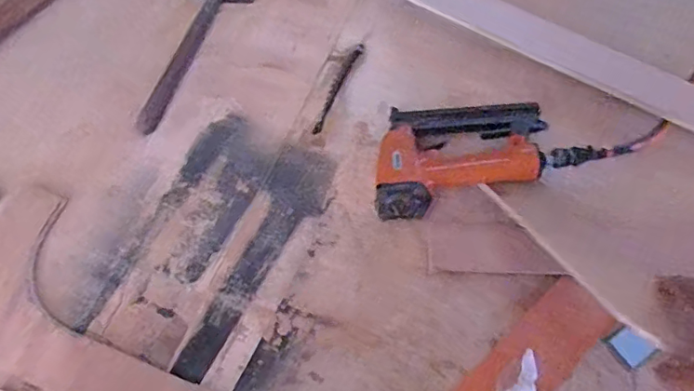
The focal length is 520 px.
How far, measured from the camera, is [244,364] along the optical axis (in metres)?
0.580

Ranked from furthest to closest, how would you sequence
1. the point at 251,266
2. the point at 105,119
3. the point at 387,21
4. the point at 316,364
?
1. the point at 387,21
2. the point at 105,119
3. the point at 251,266
4. the point at 316,364

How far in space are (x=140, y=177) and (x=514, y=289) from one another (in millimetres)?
486

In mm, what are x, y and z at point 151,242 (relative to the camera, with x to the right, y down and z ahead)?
(-242, 58, 644)

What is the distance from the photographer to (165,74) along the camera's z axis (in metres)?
0.746

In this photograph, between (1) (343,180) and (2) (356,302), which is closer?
(2) (356,302)

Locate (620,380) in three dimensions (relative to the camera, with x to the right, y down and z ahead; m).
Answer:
(0.291, 0.196, 0.555)

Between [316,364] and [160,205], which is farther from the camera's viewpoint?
[160,205]

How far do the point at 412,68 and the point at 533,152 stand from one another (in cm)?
22.0

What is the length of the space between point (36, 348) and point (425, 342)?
434mm

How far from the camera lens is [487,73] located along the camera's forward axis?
2.393ft

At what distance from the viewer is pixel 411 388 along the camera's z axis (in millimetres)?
559

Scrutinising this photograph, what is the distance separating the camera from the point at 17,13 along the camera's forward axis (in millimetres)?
795

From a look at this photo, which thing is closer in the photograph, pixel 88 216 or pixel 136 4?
pixel 88 216

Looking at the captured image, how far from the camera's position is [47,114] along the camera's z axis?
0.708m

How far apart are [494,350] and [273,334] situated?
247 millimetres

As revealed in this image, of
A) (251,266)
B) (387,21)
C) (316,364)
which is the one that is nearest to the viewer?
(316,364)

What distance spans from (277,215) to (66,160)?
0.291m

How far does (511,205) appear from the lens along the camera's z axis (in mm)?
620

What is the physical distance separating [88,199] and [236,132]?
20.5 cm

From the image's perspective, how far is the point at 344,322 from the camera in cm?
58.7

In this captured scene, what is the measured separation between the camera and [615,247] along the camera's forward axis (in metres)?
0.605

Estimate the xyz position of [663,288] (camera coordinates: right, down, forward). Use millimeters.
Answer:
(303, 89, 500)
